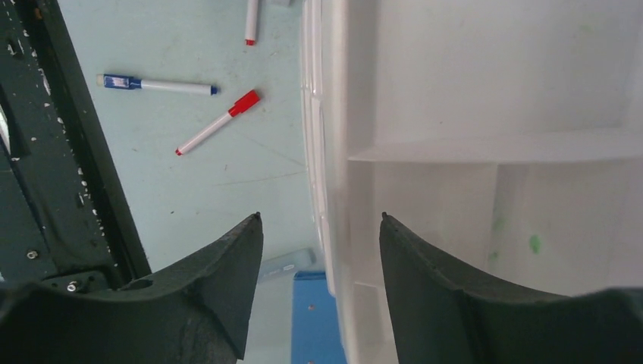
At what distance from the camera does the surface at x=36, y=234 appear? [centimetres] A rough figure will do. Answer in JSON.
Answer:
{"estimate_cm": 35}
Along the viewing direction, how far away is the surface at x=324, y=301? [centimetres] A rough figure will do. Answer in JSON.
Answer:
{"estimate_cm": 41}
How far is the surface at x=12, y=206 from me, looking through this camera? [centimetres] A rough figure will do. Answer in JSON.
Answer:
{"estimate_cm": 34}
Is the surface at x=396, y=283 farther from the camera than the surface at x=222, y=334, or is it the other way around? Answer in JSON.
Answer:
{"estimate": "surface at x=396, y=283"}
